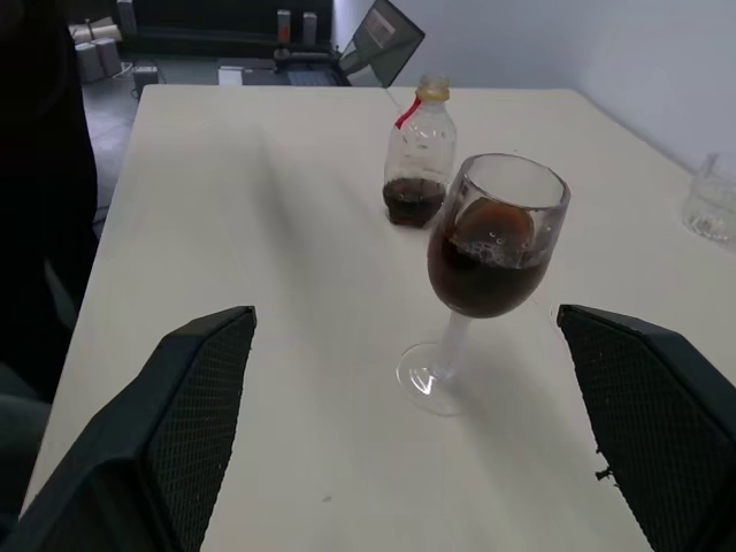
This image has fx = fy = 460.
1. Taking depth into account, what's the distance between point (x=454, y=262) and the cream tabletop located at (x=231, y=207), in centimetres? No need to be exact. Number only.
31
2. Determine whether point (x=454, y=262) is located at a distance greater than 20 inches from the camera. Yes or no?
no
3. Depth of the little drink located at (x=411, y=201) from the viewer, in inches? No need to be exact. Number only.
19
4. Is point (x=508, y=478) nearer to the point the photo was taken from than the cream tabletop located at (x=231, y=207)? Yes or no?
yes
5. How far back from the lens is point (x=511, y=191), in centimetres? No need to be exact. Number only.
26
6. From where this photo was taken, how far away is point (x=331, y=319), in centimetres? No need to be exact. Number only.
39
